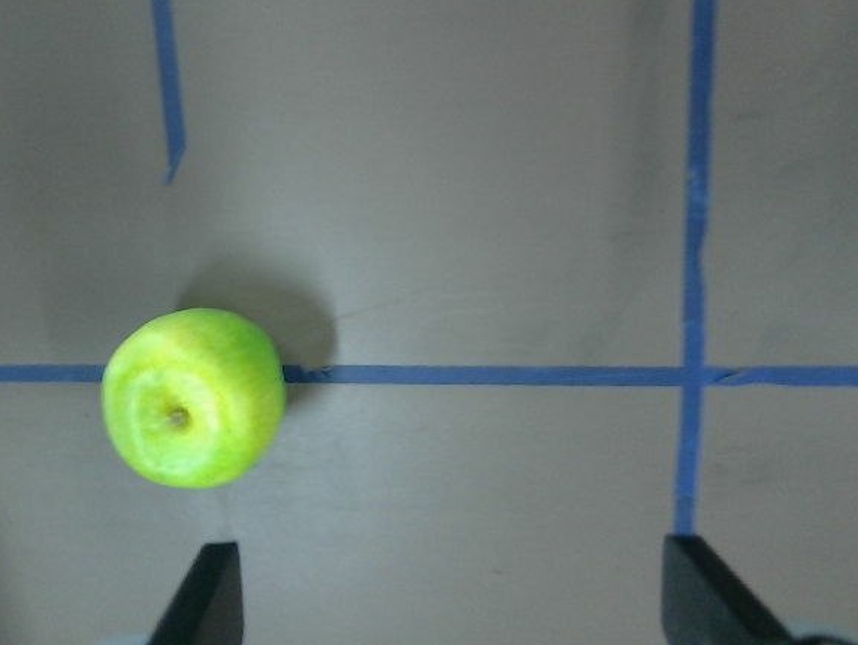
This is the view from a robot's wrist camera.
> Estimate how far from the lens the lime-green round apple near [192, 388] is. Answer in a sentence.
In camera coordinates, the lime-green round apple near [192, 388] has a depth of 29.9cm.
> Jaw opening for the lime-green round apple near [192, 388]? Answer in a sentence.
The width across the lime-green round apple near [192, 388] works out to 8.0cm.
